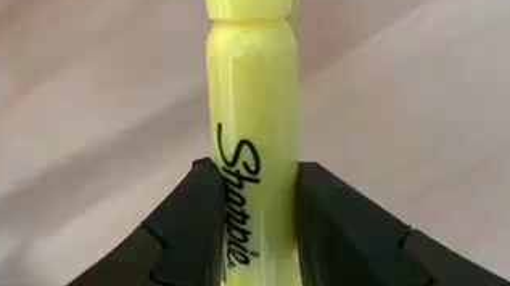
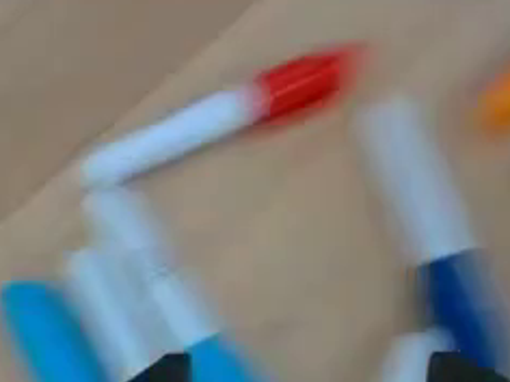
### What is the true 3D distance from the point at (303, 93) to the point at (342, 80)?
0.7 in

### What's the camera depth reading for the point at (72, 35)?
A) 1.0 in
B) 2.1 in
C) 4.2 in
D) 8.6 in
D) 8.6 in

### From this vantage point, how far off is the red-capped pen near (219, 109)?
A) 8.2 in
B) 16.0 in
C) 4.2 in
A) 8.2 in

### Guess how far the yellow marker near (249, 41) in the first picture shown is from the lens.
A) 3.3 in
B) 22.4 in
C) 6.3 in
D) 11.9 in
A) 3.3 in

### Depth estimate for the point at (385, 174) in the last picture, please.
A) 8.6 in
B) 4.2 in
A) 8.6 in

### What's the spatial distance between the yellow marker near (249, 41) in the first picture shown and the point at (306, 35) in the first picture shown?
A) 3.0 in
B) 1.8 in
A) 3.0 in

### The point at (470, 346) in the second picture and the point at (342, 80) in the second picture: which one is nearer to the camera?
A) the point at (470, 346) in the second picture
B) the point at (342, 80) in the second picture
A) the point at (470, 346) in the second picture

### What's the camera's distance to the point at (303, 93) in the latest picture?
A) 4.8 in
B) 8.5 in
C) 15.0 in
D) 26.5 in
B) 8.5 in

